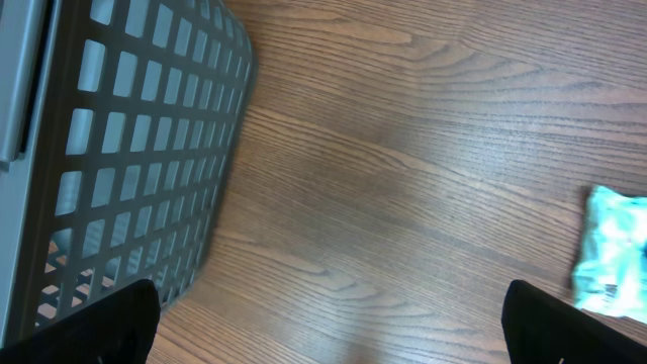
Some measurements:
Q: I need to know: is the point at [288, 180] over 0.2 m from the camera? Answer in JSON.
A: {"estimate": true}
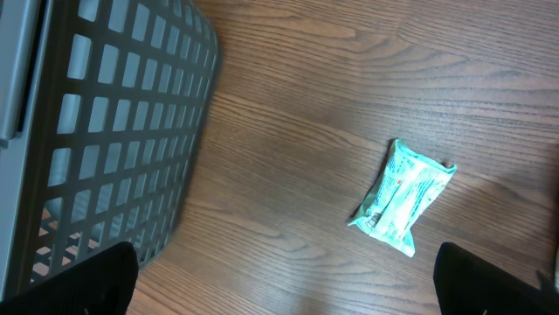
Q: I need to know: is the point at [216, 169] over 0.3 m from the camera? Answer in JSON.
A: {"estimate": true}
